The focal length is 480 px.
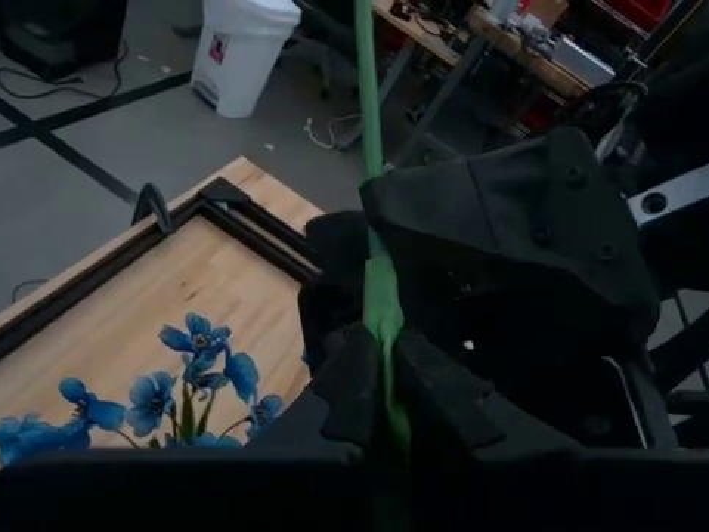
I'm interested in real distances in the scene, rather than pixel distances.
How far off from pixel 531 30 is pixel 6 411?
2.479 meters

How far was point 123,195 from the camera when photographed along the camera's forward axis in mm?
1764

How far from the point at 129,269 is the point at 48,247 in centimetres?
113.6

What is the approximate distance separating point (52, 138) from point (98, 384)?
169.8 cm

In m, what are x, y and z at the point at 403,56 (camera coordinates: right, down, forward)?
(0.277, -1.181, 2.711)

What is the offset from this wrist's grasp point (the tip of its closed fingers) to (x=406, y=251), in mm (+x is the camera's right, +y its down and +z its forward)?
(5, -23, 7)

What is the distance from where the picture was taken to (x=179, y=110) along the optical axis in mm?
2285

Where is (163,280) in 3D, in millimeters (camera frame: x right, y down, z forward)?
(-240, 18, 591)

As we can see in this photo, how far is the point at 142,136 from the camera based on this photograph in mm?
2034

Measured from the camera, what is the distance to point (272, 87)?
113.65 inches

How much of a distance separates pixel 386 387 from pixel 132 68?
2.678 m

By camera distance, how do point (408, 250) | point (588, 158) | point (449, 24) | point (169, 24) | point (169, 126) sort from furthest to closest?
point (169, 24) > point (449, 24) > point (169, 126) > point (588, 158) > point (408, 250)

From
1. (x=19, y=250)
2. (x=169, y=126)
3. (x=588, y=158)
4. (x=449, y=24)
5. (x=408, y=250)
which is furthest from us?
(x=449, y=24)

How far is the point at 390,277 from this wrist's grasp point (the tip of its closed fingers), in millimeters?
18

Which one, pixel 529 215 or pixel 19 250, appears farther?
pixel 19 250

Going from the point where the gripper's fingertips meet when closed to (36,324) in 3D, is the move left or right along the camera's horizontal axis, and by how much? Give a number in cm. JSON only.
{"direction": "left", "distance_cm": 33.0}

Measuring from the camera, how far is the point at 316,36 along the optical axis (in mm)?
3287

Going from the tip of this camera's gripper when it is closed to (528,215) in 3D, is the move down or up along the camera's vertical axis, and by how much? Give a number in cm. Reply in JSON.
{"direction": "up", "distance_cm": 3.4}

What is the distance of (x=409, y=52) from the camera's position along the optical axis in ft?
8.810

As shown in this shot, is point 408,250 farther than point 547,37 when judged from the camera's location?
No

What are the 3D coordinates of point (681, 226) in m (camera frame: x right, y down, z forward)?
(0.093, -0.011, 0.136)

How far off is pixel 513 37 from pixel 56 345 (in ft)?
7.448

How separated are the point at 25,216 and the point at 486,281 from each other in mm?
1773

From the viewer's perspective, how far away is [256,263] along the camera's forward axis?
685 millimetres

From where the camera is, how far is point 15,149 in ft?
5.450

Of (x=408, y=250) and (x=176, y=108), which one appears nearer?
(x=408, y=250)

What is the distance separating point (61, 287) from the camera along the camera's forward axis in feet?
1.658
